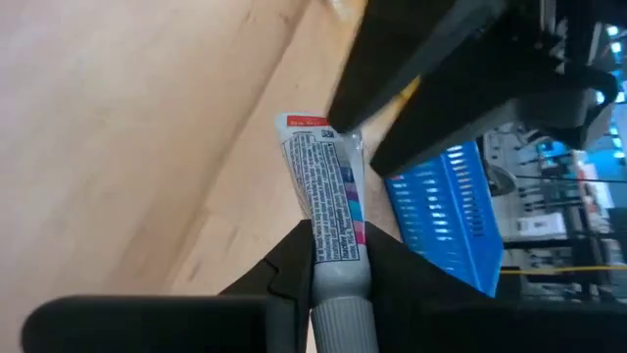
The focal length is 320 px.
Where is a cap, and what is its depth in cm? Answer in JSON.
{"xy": [343, 317], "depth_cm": 7.4}
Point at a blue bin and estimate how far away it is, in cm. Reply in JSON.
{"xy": [438, 194], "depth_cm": 24.1}
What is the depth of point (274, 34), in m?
0.199
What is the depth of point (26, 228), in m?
0.096
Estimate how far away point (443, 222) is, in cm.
24.8
